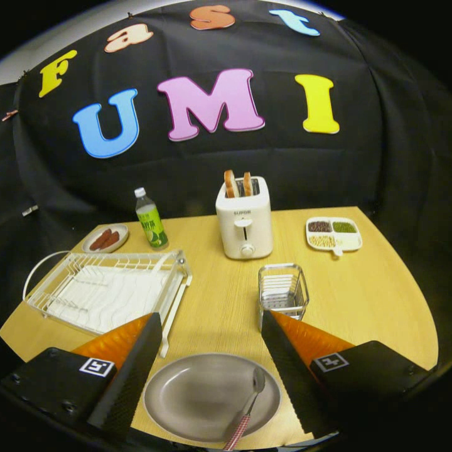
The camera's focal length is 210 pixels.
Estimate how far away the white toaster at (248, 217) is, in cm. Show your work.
Real size ≈ 11.2 cm
Edges: (219, 221), (271, 215)
Size in pixels = √((271 − 219)² + (221 − 215)²) = 52 px
Distance from the camera = focal length × real size ÷ size in pixels = 210 × 11.2 ÷ 52 = 45.2 cm
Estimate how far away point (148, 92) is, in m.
0.54
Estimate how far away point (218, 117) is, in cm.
59.1
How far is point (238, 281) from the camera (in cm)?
43.3
